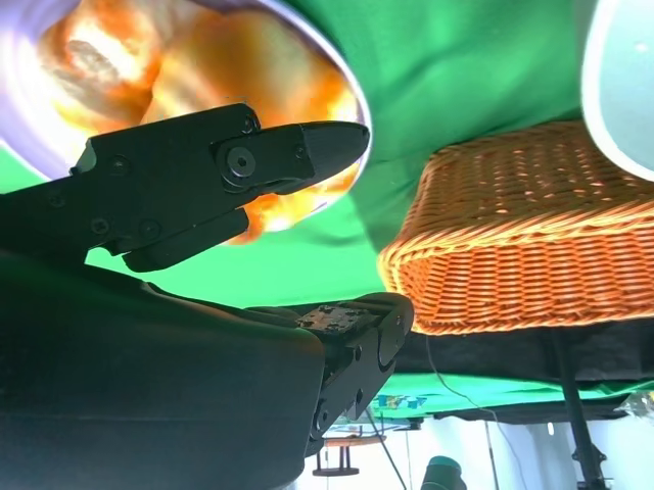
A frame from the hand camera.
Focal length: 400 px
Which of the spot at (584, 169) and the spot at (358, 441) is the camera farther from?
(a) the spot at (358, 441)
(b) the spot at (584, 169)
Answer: (a) the spot at (358, 441)
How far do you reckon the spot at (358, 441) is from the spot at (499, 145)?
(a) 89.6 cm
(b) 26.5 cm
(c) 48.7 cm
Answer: (a) 89.6 cm
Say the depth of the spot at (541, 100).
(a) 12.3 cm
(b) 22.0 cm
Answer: (b) 22.0 cm
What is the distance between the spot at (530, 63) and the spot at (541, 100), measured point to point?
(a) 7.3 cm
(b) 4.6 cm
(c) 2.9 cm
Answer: (c) 2.9 cm
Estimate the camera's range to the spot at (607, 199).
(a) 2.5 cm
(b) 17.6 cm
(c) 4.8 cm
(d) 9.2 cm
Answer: (b) 17.6 cm
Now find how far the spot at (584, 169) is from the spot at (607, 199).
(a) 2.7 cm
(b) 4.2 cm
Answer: (a) 2.7 cm
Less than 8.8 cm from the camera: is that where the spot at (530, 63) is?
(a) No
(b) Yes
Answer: (a) No
